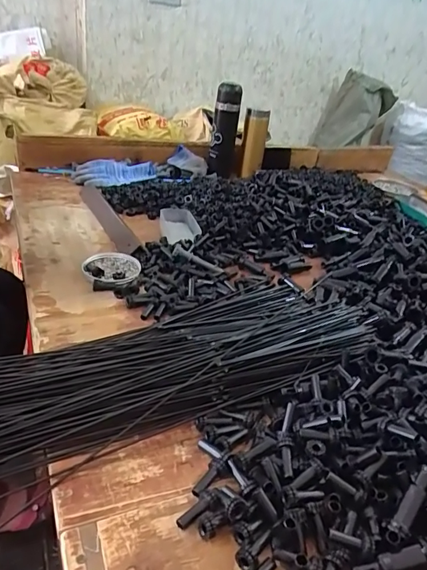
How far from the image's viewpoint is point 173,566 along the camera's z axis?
0.356 metres

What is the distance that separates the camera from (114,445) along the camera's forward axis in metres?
0.439

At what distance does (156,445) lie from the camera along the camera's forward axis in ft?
1.481

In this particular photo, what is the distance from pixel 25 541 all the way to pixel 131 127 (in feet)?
5.524

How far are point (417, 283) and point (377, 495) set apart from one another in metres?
0.412

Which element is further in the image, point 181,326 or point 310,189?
point 310,189

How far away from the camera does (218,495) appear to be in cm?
40.4

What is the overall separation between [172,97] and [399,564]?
265.3 centimetres

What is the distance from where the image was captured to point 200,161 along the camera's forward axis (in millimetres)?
1117

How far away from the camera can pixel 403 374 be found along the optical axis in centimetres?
50.1

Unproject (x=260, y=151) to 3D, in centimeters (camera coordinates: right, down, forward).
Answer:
(12.4, -35.2, 117.9)

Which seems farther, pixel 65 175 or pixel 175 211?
pixel 65 175

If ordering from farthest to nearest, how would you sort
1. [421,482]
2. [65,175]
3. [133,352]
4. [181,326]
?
[65,175] → [181,326] → [133,352] → [421,482]

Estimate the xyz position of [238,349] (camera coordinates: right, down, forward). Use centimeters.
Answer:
(3.0, 7.6, 53.1)

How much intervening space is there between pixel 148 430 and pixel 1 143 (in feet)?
5.573

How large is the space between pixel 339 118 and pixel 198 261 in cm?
226.8

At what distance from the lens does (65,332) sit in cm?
58.6

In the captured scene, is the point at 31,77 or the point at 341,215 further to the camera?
the point at 31,77

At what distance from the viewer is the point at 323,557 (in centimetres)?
36.6

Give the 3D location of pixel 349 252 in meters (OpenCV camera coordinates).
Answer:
(0.253, -0.061, 0.833)

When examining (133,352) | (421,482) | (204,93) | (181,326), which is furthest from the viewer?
(204,93)

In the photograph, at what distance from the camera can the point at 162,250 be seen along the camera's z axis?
2.501ft

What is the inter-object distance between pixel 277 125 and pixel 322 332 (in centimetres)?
228.6
